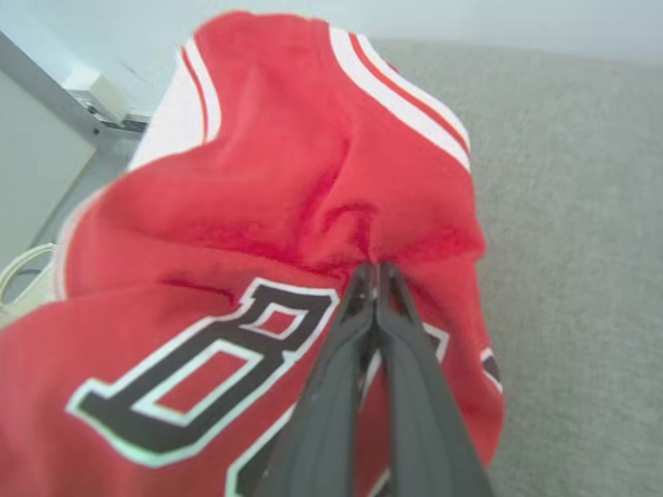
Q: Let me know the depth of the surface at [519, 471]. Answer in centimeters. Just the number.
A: 9.8
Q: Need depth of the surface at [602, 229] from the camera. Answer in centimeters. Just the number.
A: 12.8
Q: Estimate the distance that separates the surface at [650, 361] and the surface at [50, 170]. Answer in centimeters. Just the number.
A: 83.5
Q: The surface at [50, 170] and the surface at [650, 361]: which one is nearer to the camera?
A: surface at [650, 361]
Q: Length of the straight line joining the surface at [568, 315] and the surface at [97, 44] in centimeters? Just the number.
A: 67.2
